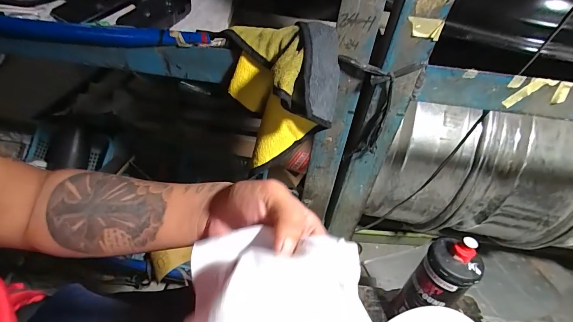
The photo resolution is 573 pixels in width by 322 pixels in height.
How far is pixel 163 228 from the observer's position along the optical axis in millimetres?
305

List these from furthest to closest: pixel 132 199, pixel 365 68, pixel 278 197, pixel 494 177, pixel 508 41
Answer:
pixel 494 177, pixel 508 41, pixel 365 68, pixel 132 199, pixel 278 197

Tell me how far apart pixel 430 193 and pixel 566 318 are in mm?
632

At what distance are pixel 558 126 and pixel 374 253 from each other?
56.6 cm

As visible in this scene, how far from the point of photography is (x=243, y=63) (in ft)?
1.21

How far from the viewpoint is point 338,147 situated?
1.483 ft

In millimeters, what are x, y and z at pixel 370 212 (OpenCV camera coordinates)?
(212, 131, 824)

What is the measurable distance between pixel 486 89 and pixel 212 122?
1060 mm

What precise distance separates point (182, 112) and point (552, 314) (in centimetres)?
137.4

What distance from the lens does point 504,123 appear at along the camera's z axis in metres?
0.66

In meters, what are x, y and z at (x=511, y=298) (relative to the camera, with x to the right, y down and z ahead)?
(0.649, 0.401, 0.967)

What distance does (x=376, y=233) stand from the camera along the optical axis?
3.257ft

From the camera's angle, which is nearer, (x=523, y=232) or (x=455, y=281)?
(x=455, y=281)

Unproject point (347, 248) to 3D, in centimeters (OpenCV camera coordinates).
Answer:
(4.2, 6.2, 22.6)

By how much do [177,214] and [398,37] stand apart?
292mm

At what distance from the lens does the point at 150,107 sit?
1274mm

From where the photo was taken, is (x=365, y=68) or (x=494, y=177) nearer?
(x=365, y=68)

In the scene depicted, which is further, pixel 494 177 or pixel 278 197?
pixel 494 177

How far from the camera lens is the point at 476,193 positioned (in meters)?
0.69

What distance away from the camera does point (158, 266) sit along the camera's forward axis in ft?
2.21

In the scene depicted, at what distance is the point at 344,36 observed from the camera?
35.3cm

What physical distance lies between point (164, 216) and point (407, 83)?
0.989ft

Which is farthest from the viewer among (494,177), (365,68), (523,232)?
(523,232)
